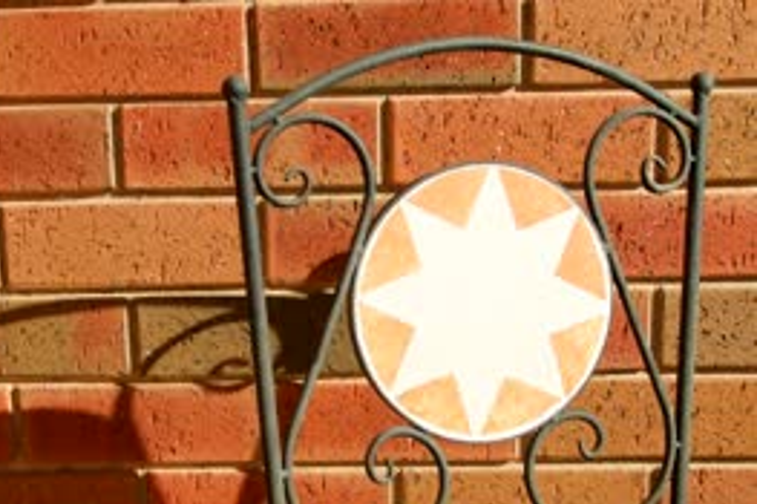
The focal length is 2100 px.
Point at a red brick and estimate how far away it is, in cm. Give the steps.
Location: (516, 133)
Endpoints: (390, 133), (651, 136)
Span in pixels = √((651 - 390)² + (136 - 133)²) = 261 px
Physical span ≈ 21.6 cm
Depth = focal length × physical span / span in pixels = 2100 × 21.6 / 261 = 173.8 cm
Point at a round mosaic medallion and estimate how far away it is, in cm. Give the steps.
Location: (482, 300)
Endpoints: (453, 439), (508, 165)
Span in pixels = √((508 - 453)² + (439 - 165)²) = 279 px
Physical span ≈ 21.7 cm
Depth = focal length × physical span / span in pixels = 2100 × 21.7 / 279 = 163.3 cm
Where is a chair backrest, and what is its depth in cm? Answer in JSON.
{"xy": [484, 315], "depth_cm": 163.7}
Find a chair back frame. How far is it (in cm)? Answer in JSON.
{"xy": [375, 459], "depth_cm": 174.7}
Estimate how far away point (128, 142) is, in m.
1.77
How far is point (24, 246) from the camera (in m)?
1.81
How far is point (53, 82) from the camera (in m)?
1.76
